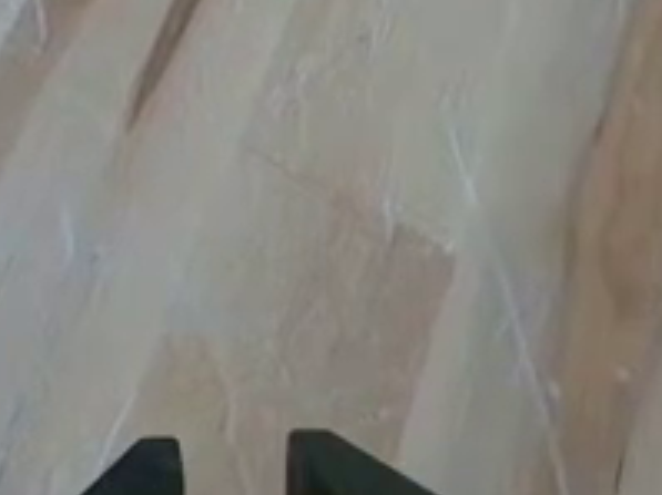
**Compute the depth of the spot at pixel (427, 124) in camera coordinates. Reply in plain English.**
The camera is separated from the spot at pixel (427, 124) by 20.4 centimetres.

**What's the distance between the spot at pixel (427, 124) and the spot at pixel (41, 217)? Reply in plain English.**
A string stretched from the spot at pixel (427, 124) to the spot at pixel (41, 217) would measure 7.4 centimetres.

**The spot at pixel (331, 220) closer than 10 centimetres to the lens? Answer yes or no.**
no

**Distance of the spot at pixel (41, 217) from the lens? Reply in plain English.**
The distance from the camera to the spot at pixel (41, 217) is 17.0 centimetres.

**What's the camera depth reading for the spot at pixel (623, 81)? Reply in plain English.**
The distance from the camera to the spot at pixel (623, 81) comes out to 22.5 centimetres.

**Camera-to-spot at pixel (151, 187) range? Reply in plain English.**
The distance between the lens and the spot at pixel (151, 187) is 17.9 centimetres.

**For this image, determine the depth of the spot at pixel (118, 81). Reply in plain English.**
The image puts the spot at pixel (118, 81) at a depth of 18.3 centimetres.

